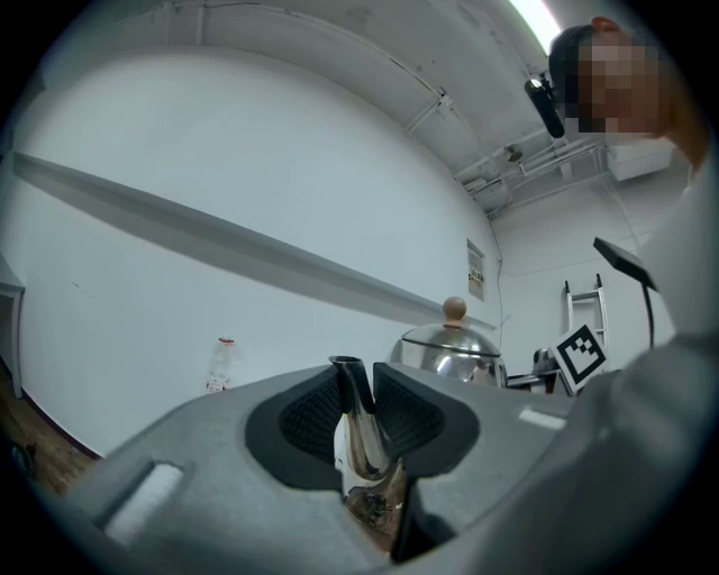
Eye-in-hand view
proximity winner the point at (258,272) vs the point at (339,275):
The point at (258,272).
distance from camera to the point at (233,262):
57.9 cm.
lens-to-point at (269,365) distance:
60.8 cm.
